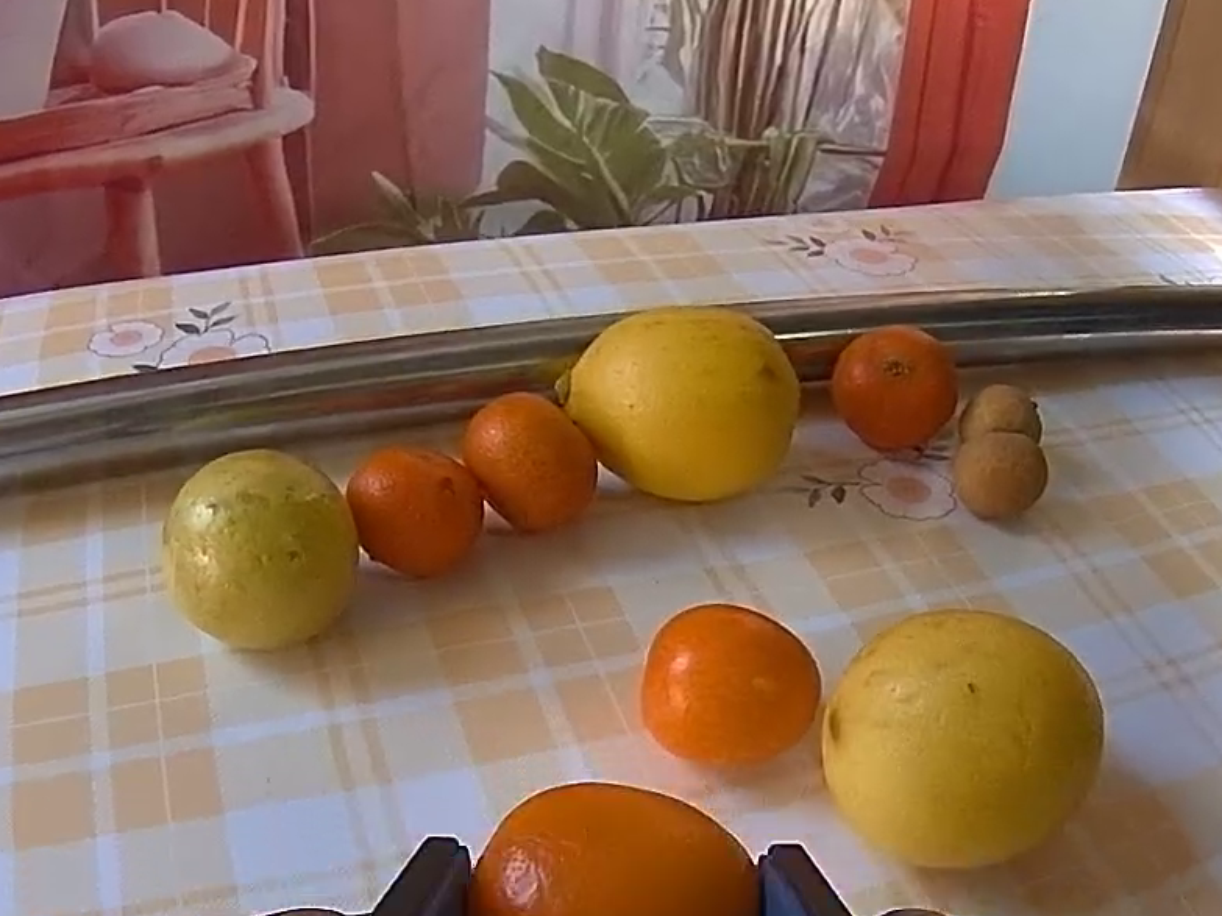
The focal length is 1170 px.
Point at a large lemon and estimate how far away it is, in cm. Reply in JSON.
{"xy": [960, 735], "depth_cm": 21.5}
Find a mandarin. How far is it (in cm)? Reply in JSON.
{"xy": [614, 904], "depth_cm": 13.6}
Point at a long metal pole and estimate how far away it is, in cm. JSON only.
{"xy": [67, 433], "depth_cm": 30.5}
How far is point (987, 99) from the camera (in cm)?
76.9
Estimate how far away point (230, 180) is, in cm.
68.7
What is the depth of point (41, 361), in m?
0.37
